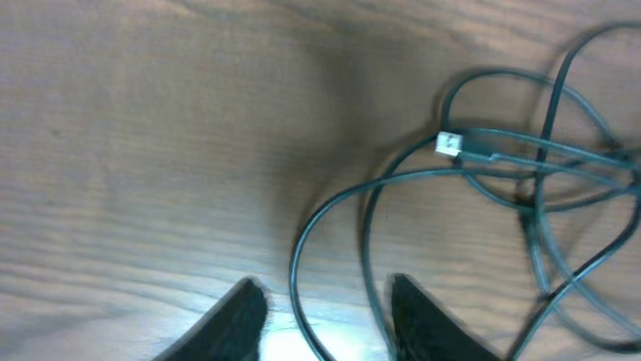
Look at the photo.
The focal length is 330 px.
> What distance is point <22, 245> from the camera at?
approximately 18.1 centimetres
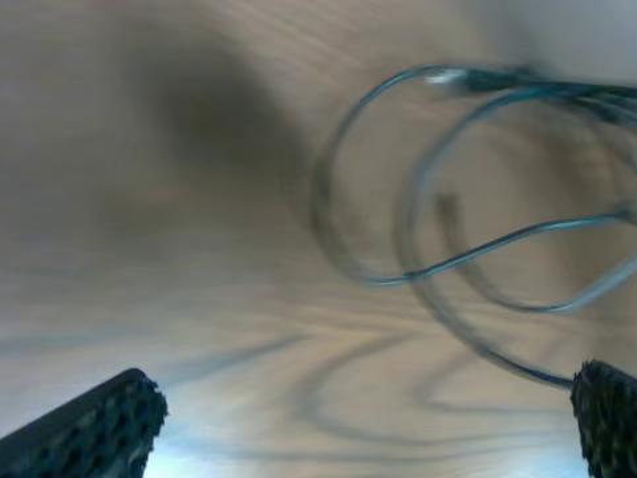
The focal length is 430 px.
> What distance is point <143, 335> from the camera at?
approximately 24.5 centimetres
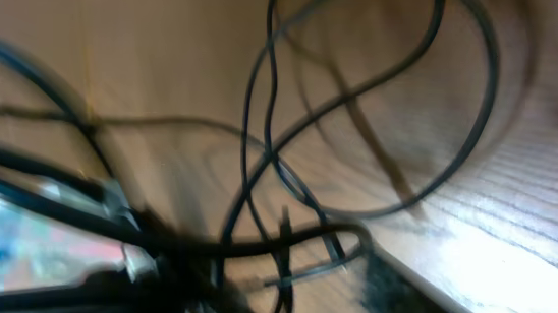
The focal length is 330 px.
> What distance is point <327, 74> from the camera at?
approximately 25.2 centimetres
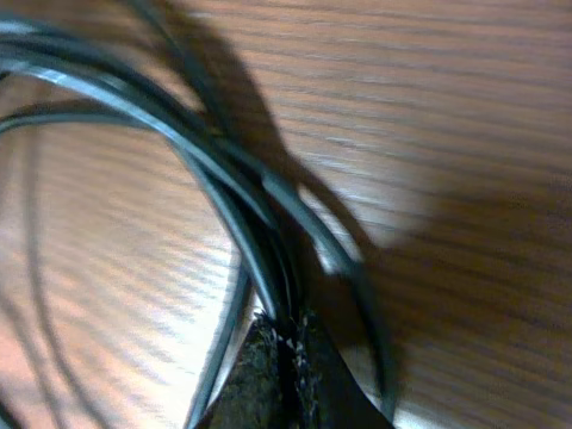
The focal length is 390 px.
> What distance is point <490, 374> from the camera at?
approximately 8.4 centimetres
